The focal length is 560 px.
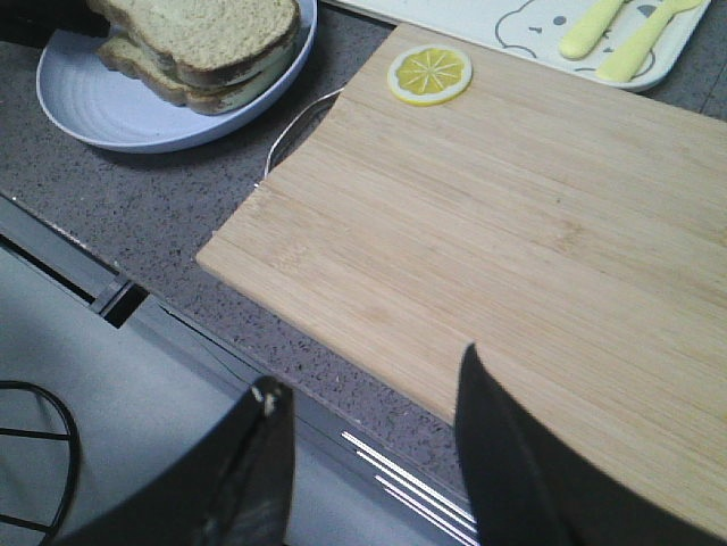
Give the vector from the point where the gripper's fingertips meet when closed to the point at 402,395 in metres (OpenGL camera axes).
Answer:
(0.020, -0.040, -0.180)

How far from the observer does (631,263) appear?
0.981 ft

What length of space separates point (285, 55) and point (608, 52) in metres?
0.229

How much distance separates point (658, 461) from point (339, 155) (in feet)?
0.808

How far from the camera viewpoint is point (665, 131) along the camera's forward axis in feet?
1.110

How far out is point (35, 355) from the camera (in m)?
1.334

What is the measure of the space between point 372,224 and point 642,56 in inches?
8.75

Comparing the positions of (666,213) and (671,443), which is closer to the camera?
(671,443)

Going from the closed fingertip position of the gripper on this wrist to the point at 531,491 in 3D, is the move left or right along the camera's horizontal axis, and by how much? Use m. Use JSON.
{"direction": "right", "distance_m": 0.019}

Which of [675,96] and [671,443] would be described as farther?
[675,96]

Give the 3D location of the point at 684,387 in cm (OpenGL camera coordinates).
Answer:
(15.1, -5.9, -26.3)

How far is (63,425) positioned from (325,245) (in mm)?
1160

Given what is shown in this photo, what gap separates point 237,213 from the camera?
14.08 inches

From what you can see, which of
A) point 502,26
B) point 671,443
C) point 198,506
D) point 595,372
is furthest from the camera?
point 502,26

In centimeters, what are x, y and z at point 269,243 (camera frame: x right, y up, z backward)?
(-5.5, 1.0, -34.2)

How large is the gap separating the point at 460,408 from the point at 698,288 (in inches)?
9.26

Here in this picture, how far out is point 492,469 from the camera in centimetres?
8.8

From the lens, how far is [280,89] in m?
0.398

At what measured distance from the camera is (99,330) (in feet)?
4.394

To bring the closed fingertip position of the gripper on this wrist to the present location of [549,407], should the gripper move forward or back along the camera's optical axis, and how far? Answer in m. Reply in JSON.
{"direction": "forward", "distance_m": 0.152}

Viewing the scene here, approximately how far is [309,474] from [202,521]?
1.109 metres

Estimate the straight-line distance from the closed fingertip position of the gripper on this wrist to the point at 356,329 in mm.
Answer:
188

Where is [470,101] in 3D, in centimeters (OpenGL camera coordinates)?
(7.4, 10.5, -37.5)

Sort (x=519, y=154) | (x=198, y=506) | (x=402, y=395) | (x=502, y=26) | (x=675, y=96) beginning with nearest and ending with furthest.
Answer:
(x=198, y=506) → (x=402, y=395) → (x=519, y=154) → (x=675, y=96) → (x=502, y=26)

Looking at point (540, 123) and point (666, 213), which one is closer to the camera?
point (666, 213)

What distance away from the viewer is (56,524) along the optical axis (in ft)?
3.656

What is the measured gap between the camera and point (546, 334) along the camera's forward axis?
0.939 ft
